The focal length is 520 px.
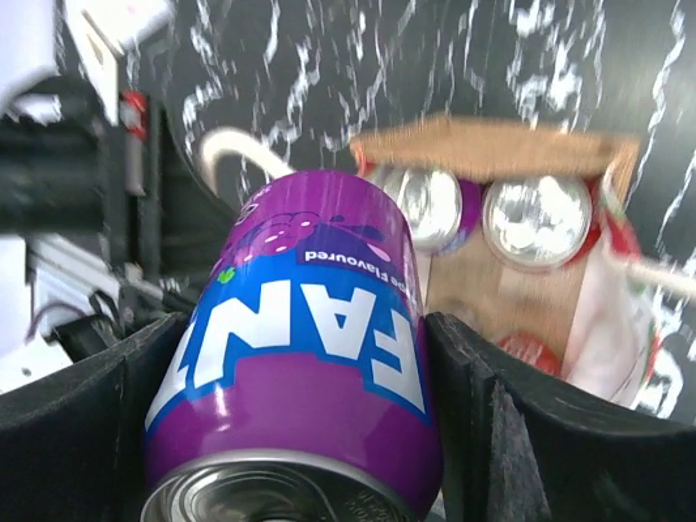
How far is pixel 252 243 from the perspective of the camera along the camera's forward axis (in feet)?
0.443

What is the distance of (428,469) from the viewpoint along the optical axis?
9.9cm

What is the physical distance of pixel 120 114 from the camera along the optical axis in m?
0.244

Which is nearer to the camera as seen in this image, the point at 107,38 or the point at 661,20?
the point at 107,38

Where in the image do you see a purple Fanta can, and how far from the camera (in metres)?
(295, 363), 0.095 metres

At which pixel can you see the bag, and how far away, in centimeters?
(504, 154), 27.4 centimeters

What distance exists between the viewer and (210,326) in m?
0.109

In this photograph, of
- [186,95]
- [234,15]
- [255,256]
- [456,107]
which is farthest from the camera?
[186,95]

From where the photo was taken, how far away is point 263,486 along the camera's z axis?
0.088m

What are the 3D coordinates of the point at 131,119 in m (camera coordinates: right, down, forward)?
(-0.106, -0.069, 0.248)

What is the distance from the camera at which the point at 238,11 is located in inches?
19.03

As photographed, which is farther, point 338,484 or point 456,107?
point 456,107

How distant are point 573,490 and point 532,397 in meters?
0.023

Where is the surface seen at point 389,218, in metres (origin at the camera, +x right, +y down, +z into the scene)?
(0.013, -0.013, 0.156)

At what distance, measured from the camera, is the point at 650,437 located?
4.7 cm

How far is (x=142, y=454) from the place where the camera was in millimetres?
97

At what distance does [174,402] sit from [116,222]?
0.185 meters

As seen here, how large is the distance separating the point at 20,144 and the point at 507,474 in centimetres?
25.9

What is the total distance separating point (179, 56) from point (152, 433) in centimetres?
51.9
